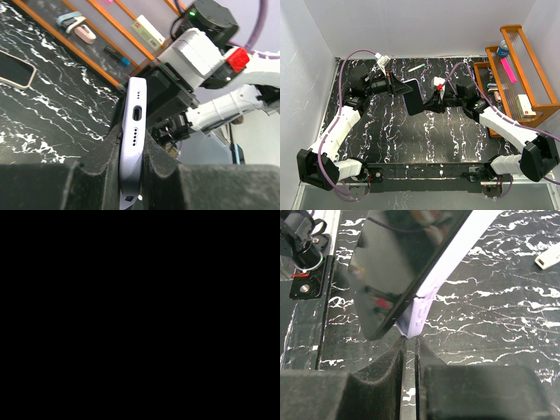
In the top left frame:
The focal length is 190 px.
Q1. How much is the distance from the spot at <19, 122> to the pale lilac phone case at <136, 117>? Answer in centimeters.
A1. Around 37.9 cm, point to point.

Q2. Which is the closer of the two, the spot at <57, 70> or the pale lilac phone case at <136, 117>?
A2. The pale lilac phone case at <136, 117> is nearer the lens.

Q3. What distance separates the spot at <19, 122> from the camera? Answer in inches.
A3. It's 15.4 in away.

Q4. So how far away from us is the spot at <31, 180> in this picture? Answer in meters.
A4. Its depth is about 0.031 m.

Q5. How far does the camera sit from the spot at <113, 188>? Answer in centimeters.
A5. Roughly 7.6 cm.

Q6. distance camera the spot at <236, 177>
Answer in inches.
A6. The spot at <236, 177> sits about 1.3 in away.

